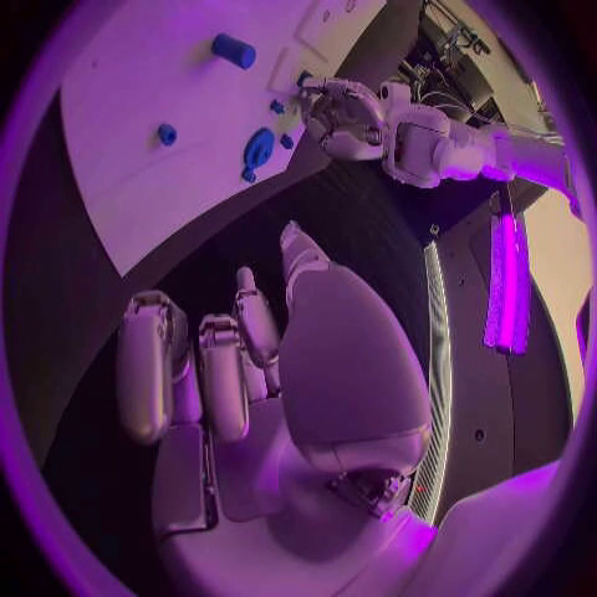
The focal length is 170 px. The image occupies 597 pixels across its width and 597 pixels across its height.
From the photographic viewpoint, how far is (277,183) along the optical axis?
0.432 m

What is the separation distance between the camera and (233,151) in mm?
194

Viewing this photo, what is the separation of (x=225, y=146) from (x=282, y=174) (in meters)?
0.269

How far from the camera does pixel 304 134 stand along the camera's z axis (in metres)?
0.322

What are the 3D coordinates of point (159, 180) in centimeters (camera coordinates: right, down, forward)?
(-13.7, -9.7, 12.5)

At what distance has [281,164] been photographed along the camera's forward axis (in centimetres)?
35.4

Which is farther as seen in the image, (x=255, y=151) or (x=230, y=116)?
(x=255, y=151)

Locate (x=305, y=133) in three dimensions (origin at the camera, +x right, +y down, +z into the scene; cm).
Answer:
(2.9, -30.8, 32.1)

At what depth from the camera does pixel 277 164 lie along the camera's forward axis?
0.339 m

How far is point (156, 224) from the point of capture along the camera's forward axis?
0.525 feet

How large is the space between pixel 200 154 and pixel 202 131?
1.07 inches

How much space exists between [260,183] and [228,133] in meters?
0.192

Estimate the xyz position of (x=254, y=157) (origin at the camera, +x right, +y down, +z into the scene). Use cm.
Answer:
(-6.1, -17.9, 22.8)

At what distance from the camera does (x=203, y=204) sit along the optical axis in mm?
223

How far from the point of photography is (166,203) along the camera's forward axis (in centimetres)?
15.4

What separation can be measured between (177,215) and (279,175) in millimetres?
298

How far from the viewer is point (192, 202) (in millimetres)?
197

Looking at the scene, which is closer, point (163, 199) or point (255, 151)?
point (163, 199)

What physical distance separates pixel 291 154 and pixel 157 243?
0.332 meters

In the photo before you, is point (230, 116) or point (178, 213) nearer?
point (230, 116)

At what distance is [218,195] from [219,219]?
2.96 inches
